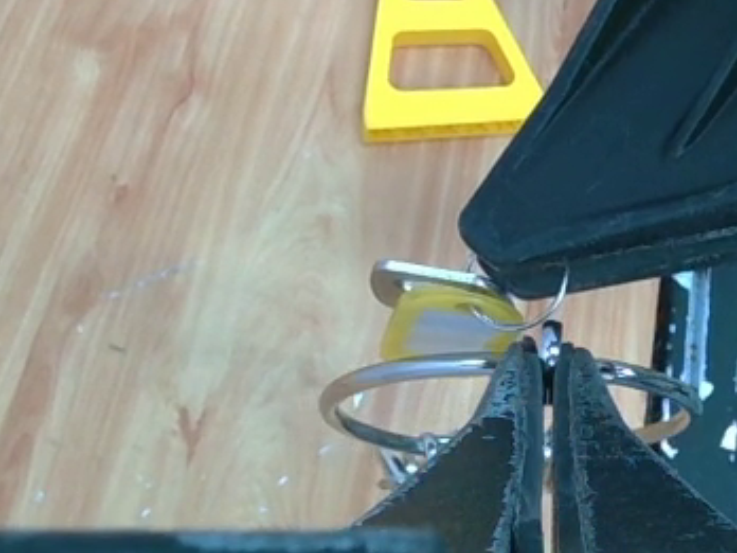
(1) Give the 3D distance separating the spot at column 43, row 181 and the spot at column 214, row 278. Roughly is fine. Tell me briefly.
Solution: My estimate is 9 cm.
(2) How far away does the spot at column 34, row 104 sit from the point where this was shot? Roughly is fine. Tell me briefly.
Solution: Somewhere near 45 cm.
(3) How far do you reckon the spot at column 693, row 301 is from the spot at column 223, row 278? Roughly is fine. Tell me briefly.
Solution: About 23 cm.
